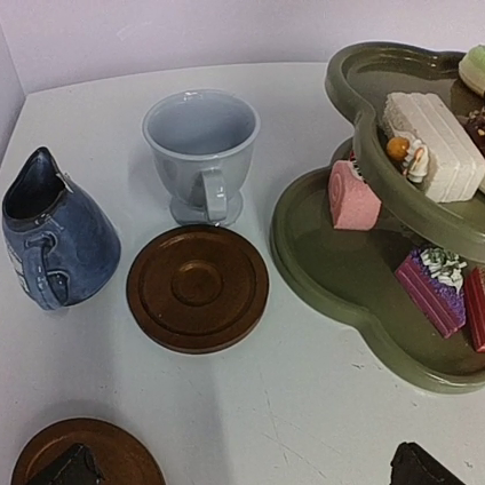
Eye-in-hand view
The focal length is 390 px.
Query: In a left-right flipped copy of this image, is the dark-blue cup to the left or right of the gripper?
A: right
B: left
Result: A
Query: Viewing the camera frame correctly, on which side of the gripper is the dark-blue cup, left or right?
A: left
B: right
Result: A
